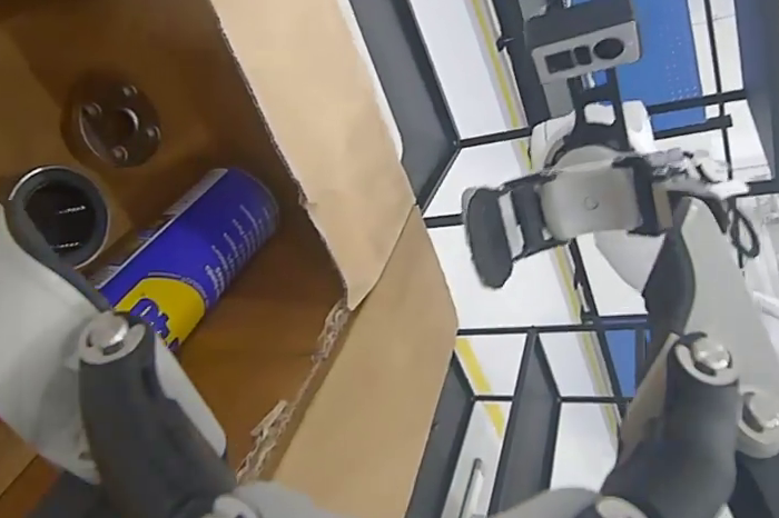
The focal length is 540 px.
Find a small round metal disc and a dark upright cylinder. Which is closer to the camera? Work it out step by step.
Small round metal disc: pixel (115, 127), depth ≈ 34.3 cm
Dark upright cylinder: pixel (60, 217), depth ≈ 26.6 cm
Comparison: 26.6 < 34.3
Answer: dark upright cylinder
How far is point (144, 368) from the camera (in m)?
0.072
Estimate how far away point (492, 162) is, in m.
2.892
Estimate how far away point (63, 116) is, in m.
0.321
